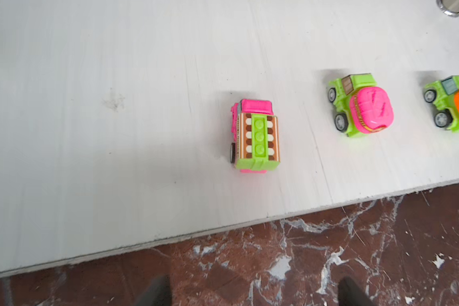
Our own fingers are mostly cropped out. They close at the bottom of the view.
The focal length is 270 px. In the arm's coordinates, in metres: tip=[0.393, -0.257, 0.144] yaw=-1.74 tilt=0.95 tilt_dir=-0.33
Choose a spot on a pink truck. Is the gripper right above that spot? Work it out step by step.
Pink truck: at (256, 136)
Where the gripper would land: (218, 290)
Offset right in the image ~ 0.007 m
Offset up in the image ~ 0.075 m
Image right, in the arm's axes = (cos(yaw), sin(yaw)) = (cos(-1.74), sin(-1.74)) = (-0.168, -0.986)
Image up, in the arm's axes = (-sin(yaw), cos(yaw)) = (0.986, -0.168)
Move = offset right * image right + offset up * image up = 0.007 * (-0.168, -0.986) + 0.075 * (0.986, -0.168) = (0.073, -0.020) m
Goal = tip + move = (0.393, -0.257) + (0.073, -0.020) = (0.466, -0.277) m
Distance to move = sqrt(0.073**2 + (-0.020)**2) = 0.076 m
Lined up (within 0.02 m)? 0.076 >= 0.02, so no
